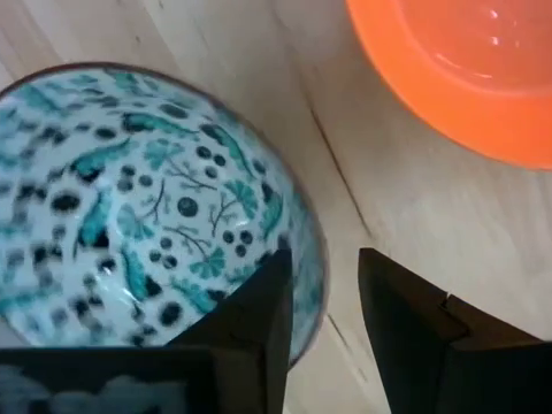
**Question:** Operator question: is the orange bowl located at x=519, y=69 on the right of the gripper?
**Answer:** yes

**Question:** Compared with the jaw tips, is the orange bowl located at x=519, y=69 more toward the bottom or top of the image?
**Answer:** top

